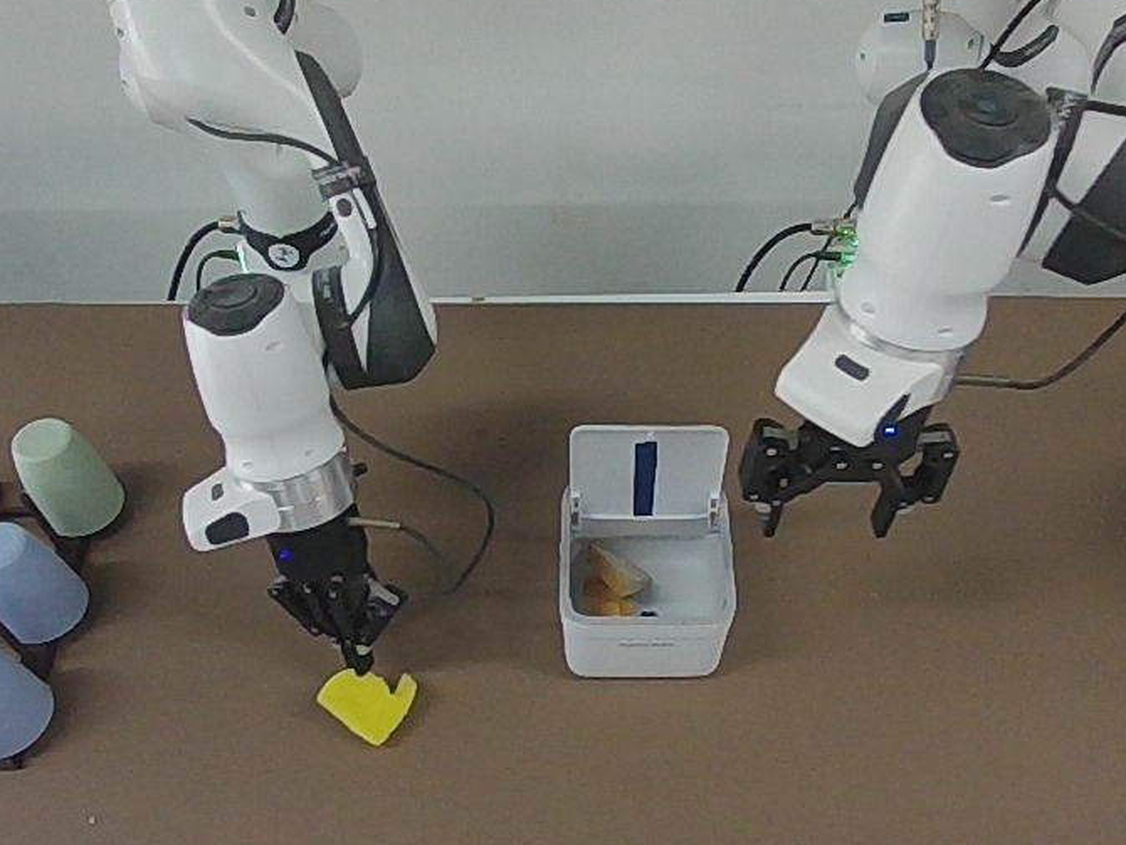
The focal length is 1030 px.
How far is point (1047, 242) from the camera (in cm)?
60.5
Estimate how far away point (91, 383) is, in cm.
115.3
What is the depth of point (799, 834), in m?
0.876
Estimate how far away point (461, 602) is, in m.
1.002
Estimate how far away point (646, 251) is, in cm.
201.4
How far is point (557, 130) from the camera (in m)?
1.778
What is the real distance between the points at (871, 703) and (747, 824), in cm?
16.7
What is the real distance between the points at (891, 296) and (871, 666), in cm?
48.3
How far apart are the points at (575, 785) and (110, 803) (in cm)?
39.7
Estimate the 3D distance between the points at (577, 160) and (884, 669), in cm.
120.1
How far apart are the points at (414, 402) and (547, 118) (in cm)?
82.7
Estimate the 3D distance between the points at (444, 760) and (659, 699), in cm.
20.0
